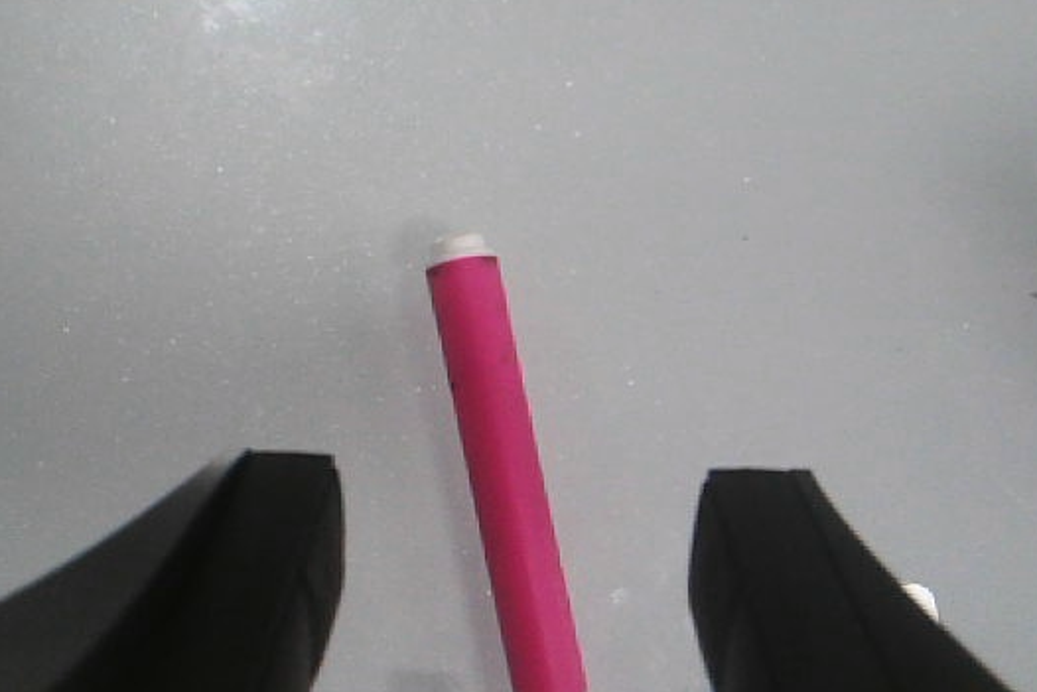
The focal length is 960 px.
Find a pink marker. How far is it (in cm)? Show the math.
Pixel: (464, 280)
Edges: (483, 538), (551, 524)
Size in the image = sqrt((551 - 483)^2 + (538 - 524)^2) = 69 px
Physical size ≈ 1.4 cm
Depth = focal length * physical size / size in the image = 960 * 1.4 / 69 = 19.5 cm
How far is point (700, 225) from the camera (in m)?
0.220
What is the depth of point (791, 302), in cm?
22.1
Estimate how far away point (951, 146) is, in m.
0.229
